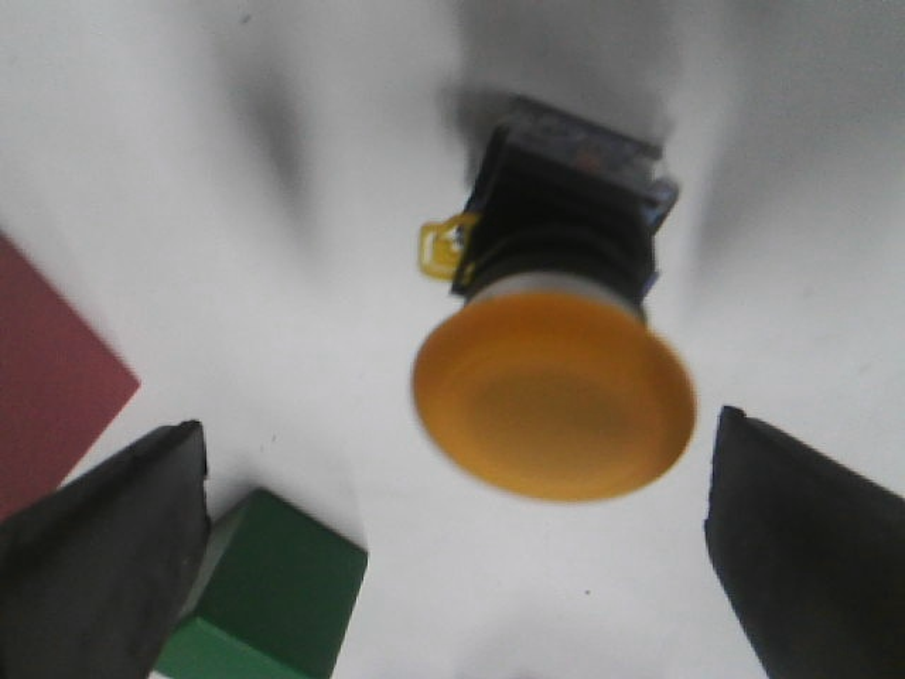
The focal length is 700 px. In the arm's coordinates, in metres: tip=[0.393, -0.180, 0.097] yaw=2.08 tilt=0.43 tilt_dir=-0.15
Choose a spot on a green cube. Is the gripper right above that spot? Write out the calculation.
Green cube: pixel (272, 600)
Where the gripper would land: (523, 295)
Offset right in the image ≈ -0.059 m
Offset up in the image ≈ -0.106 m
Image right, in the arm's axes = (cos(yaw), sin(yaw)) = (cos(2.08), sin(2.08)) = (-0.487, 0.873)
Image up, in the arm's axes = (-sin(yaw), cos(yaw)) = (-0.873, -0.487)
Move = offset right × image right + offset up × image up = -0.059 × (-0.487, 0.873) + (-0.106) × (-0.873, -0.487) = (0.121, 0.000) m
Target = tip + move = (0.393, -0.180) + (0.121, 0.000) = (0.514, -0.180) m
Length of the move = √(0.121² + 0.000²) = 0.121 m
Lined up (within 0.02 m)? 0.121 ≥ 0.02, so no
